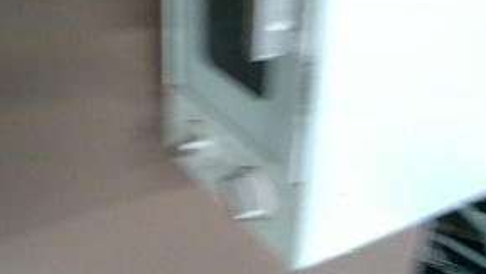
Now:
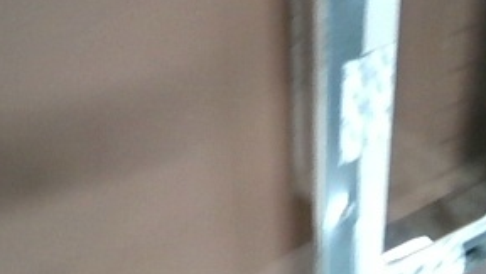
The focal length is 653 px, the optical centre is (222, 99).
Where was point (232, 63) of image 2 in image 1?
out of view
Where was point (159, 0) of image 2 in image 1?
out of view
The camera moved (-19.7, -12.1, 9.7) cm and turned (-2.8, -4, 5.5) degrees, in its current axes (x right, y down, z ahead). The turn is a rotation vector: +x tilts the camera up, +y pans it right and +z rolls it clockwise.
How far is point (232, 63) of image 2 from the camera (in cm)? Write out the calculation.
In image 1: out of view, so can't triangulate
Depth by eye ≈ 29.1 cm
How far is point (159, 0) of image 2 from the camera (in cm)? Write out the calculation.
In image 1: out of view, so can't triangulate
Depth by eye ≈ 26.0 cm
